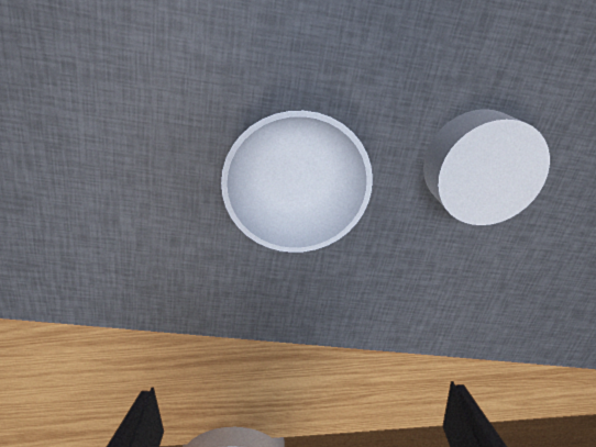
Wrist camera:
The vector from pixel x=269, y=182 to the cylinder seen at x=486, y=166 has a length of 5 inches.
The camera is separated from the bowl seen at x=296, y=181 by 10 inches.
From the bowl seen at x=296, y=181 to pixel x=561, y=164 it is 6 inches.
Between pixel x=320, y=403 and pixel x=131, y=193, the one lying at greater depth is pixel x=320, y=403.
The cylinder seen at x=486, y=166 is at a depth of 9 inches.
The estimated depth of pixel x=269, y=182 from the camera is 10 inches.
